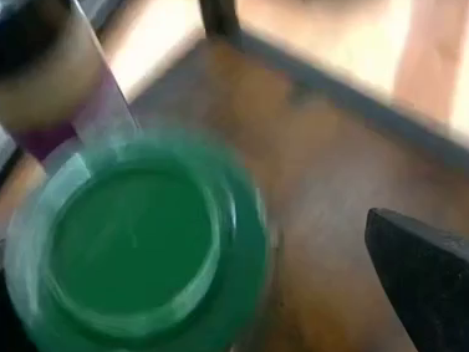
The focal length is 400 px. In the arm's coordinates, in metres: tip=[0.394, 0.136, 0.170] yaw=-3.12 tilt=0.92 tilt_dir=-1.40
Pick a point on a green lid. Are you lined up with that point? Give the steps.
Green lid: pixel (142, 254)
Going straight down, the gripper lands at: (245, 287)
Error right in the image: about -0.008 m
Error up in the image: about -0.021 m, after correcting for the viewing angle (in raw pixels, the point is above the landing spot)
Image right, in the arm's axes = (cos(yaw), sin(yaw)) = (cos(-3.12), sin(-3.12)) = (-1.000, -0.022)
Image up, in the arm's axes = (-sin(yaw), cos(yaw)) = (0.022, -1.000)
Move = error right * image right + error up * image up = -0.008 * (-1.000, -0.022) + (-0.021) * (0.022, -1.000) = (0.008, 0.021) m
New position = tip + move = (0.394, 0.136) + (0.008, 0.021) = (0.402, 0.157) m
Distance to move = sqrt(0.008^2 + 0.021^2) = 0.022 m
Lined up (within 0.02 m)? 0.022 >= 0.02, so no
